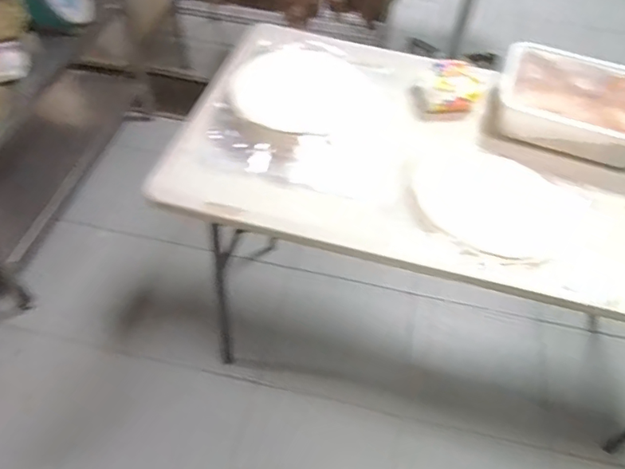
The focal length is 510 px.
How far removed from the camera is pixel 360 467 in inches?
54.43

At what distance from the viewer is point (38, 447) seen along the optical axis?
1.423 metres

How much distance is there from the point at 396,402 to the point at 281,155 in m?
0.859

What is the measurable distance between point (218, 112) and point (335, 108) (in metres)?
0.236

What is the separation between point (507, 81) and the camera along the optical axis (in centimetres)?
104.7

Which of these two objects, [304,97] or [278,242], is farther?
[278,242]

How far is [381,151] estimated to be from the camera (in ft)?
3.268

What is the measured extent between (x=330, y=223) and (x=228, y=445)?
2.812ft

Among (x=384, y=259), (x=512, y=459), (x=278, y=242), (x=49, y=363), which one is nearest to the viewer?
(x=384, y=259)

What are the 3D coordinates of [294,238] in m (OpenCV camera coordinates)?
(-0.031, 0.006, 0.899)

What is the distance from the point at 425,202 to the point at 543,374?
0.984 meters

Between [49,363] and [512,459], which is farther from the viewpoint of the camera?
[49,363]

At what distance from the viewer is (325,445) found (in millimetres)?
1421

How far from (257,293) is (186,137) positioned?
2.464ft

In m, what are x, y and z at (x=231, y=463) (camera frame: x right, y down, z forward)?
(-0.220, 0.624, 1.409)

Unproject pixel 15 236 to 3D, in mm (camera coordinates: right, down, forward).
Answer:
(-894, 6, 1573)

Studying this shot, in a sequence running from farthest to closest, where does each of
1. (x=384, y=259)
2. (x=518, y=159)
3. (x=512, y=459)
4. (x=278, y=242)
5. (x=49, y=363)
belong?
(x=278, y=242) → (x=49, y=363) → (x=512, y=459) → (x=518, y=159) → (x=384, y=259)

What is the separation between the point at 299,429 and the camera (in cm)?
145.4

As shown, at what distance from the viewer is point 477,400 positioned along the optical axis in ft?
4.701

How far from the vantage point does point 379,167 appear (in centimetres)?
97.1

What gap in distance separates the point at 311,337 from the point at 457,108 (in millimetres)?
829

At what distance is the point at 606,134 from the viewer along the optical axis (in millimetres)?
1027

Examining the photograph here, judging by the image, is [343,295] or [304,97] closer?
[304,97]
